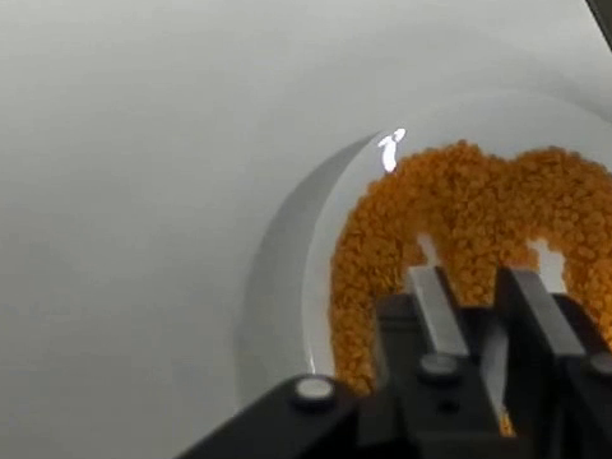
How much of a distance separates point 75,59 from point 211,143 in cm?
5.9

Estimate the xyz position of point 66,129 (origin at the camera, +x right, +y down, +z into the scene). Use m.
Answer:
(-0.087, -0.037, 0.336)

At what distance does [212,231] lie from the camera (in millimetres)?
340

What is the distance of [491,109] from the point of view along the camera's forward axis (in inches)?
14.17

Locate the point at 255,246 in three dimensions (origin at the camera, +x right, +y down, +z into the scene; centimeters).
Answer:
(-1.9, 0.6, 34.2)

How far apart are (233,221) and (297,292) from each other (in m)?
0.04

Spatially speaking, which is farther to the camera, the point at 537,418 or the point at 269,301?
the point at 269,301

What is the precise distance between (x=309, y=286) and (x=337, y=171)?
0.05m

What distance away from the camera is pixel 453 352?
132 millimetres

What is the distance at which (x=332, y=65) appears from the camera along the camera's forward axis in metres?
0.37

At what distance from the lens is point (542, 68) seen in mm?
398

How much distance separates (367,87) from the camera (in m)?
0.37

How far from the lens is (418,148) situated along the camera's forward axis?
1.144 feet

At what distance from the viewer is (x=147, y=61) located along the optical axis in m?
0.35

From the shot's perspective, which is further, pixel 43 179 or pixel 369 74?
pixel 369 74

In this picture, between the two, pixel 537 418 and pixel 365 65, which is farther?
pixel 365 65

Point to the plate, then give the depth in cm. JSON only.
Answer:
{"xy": [508, 124], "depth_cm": 36.3}

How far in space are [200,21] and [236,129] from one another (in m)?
0.05
